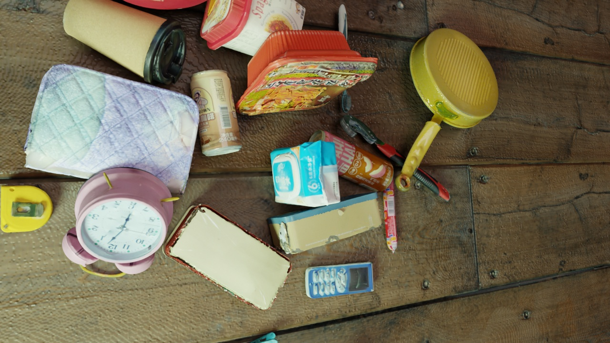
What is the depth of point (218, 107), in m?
0.607
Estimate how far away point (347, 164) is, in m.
0.699
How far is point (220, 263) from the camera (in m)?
0.579
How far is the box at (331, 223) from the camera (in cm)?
68.5
